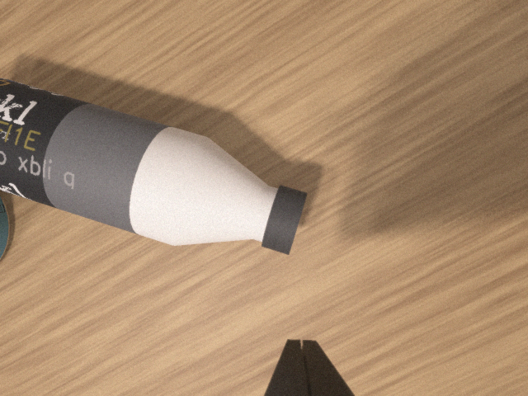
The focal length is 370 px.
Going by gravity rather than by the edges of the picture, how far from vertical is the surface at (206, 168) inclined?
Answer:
approximately 49°
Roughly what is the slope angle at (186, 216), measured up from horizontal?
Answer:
approximately 29°
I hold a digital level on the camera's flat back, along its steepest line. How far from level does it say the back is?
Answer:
approximately 7°
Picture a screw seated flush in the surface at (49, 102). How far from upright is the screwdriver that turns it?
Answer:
approximately 55°
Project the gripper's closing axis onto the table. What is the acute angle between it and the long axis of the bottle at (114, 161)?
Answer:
approximately 15°
